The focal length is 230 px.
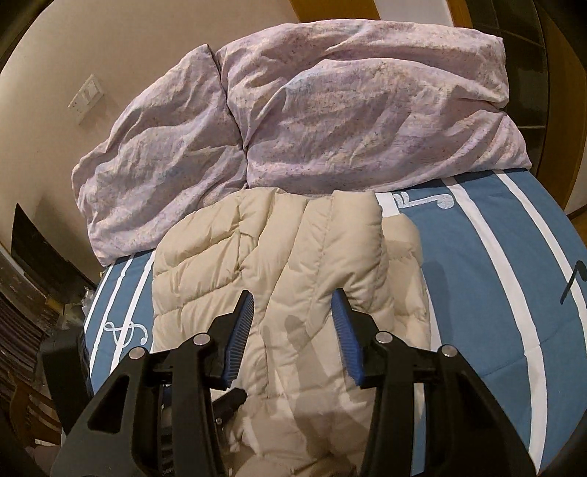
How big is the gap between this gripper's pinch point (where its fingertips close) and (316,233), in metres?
0.05

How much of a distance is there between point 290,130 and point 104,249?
2.127ft

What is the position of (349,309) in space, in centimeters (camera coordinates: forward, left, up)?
(9.9, -2.7, -3.3)

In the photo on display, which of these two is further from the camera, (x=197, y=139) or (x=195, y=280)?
(x=197, y=139)

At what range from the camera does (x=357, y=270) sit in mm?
118

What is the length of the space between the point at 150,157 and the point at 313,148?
330 mm

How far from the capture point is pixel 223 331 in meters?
0.09

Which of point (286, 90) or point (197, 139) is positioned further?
point (197, 139)

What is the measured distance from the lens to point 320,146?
33.0 centimetres

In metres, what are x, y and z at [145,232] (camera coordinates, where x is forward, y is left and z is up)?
(0.484, 0.373, 0.016)

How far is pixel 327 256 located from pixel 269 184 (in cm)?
29.7

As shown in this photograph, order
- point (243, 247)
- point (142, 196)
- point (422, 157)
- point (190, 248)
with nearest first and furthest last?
point (243, 247) → point (190, 248) → point (422, 157) → point (142, 196)

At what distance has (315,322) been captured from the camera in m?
0.13

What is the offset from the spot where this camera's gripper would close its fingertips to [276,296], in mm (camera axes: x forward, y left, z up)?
(23, 12, -3)

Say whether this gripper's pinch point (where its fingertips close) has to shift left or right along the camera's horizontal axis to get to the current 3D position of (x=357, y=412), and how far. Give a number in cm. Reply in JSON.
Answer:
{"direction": "right", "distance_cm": 3.5}

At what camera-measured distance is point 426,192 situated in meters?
0.31

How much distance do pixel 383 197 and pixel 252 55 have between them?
31.5cm

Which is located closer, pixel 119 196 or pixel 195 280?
pixel 195 280

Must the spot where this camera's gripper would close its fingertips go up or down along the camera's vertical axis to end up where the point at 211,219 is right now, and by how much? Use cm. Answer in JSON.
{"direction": "up", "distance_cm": 5.6}

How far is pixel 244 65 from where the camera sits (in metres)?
0.28

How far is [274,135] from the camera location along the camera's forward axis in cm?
34.7

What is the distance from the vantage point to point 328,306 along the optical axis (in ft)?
0.42

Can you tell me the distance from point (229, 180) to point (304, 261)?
332 mm

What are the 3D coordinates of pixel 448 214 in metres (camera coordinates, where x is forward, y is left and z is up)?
(0.274, -0.233, 0.037)

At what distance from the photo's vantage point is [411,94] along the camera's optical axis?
0.775ft

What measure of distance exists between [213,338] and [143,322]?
1.302 feet

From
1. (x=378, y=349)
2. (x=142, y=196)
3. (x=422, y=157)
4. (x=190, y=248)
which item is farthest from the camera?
(x=142, y=196)
